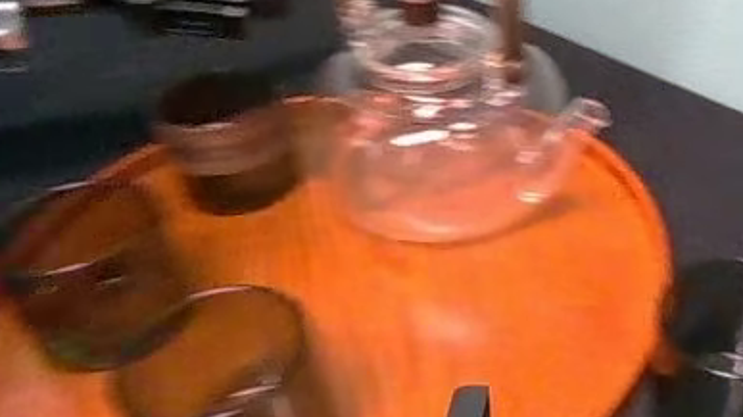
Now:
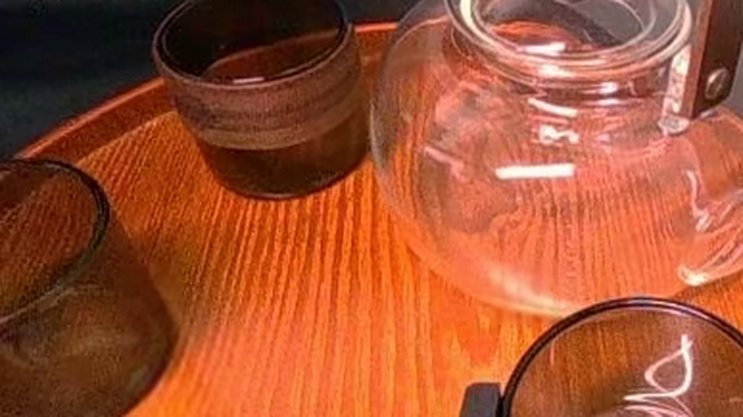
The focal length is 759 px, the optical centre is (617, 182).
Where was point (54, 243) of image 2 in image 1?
[99, 243]
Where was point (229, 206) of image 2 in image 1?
[206, 223]
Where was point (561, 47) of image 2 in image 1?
[424, 65]
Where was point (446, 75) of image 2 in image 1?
[355, 97]
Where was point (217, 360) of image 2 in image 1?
hidden
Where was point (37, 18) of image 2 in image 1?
[14, 133]
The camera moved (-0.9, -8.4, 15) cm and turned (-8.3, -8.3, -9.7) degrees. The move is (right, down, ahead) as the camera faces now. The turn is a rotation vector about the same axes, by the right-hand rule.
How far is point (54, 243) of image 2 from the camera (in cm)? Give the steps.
Same point in image 1: (99, 243)
Lens distortion: small
Corrected for the turn = (99, 243) rotated by (8.3, 8.3, 9.7) degrees = (250, 60)
Disparity in x = 250 - 54 = 196 px
Pixels from centre = 250 - 617 = -367 px
Depth = (focal length × move right - pixels from centre × move ahead) / disparity = (759 × (-0.9) - (-367) × 15) / 196 = (-683.1 - (-5505)) / 196 = 4821.9 / 196 = 24.6 cm
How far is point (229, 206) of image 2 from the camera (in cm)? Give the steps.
Same point in image 1: (206, 223)
Lens distortion: small
Corrected for the turn = (206, 223) rotated by (8.3, 8.3, 9.7) degrees = (344, 57)
Disparity in y = 57 - 206 = -149 px
Pixels from centre = 57 - 182 = -125 px
Depth = (focal length × move down - pixels from centre × move ahead) / disparity = (759 × (-8.4) - (-125) × 15) / (-149) = (-6375.6 - (-1875)) / (-149) = -4500.6 / (-149) = 30.2 cm
